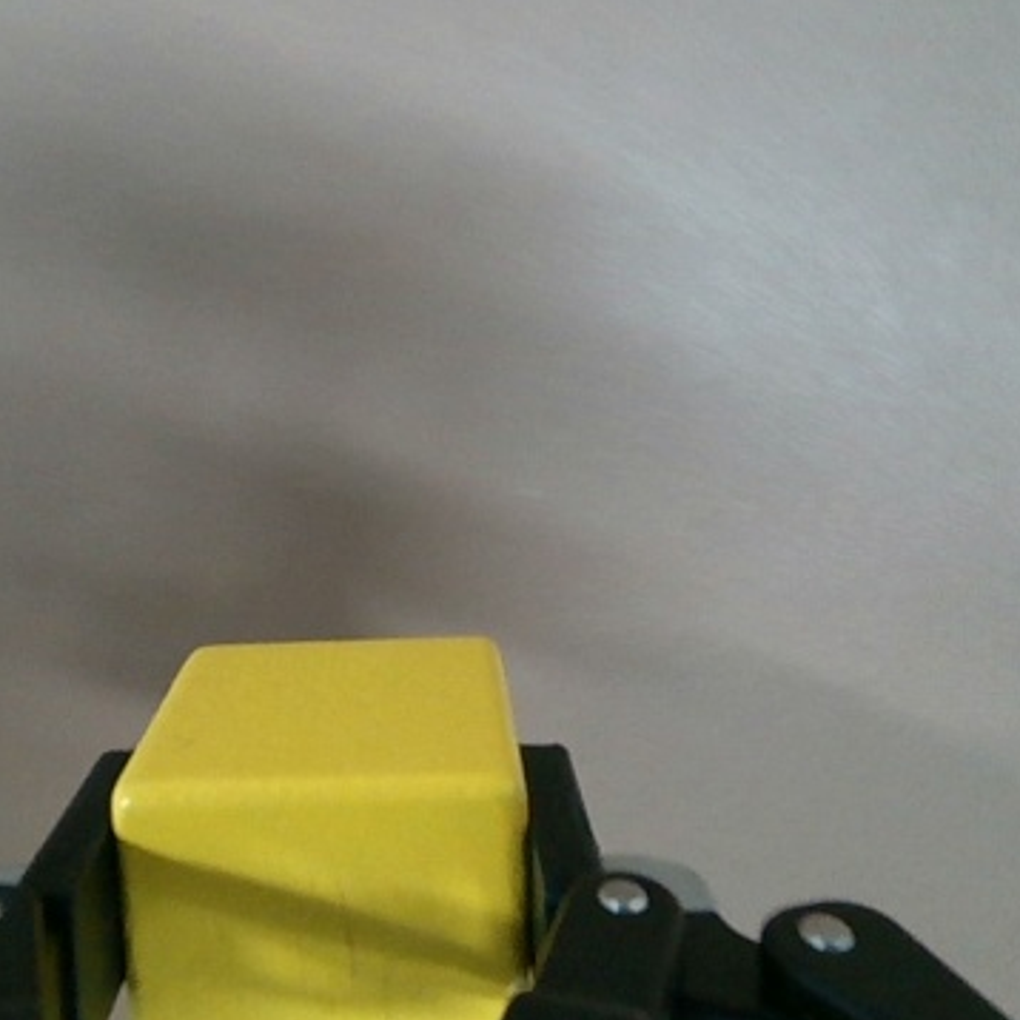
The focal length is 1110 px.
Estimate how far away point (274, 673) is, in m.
0.16
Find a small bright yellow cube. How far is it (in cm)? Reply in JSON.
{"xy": [320, 796], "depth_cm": 13.0}
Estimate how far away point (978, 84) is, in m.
0.22
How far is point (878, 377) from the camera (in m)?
0.23
